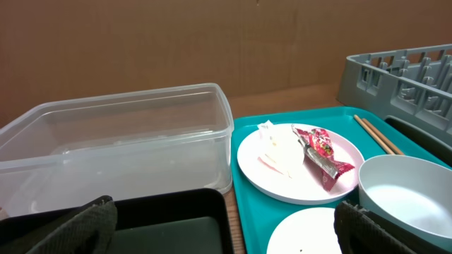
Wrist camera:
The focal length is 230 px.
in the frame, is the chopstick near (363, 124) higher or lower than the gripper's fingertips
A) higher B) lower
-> A)
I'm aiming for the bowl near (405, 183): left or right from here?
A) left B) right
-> B)
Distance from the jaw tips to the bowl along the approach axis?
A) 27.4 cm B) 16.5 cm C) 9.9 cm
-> B)
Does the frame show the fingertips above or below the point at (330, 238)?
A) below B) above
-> B)
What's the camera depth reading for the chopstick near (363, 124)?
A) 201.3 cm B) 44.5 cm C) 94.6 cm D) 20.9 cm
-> B)
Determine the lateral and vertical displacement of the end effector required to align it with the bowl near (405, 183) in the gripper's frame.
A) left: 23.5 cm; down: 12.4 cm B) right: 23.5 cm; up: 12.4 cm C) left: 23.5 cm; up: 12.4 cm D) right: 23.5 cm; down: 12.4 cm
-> D)
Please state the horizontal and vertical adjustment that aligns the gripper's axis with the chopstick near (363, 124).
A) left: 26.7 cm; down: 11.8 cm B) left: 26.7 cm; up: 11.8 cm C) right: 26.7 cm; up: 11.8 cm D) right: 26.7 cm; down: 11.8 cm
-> D)
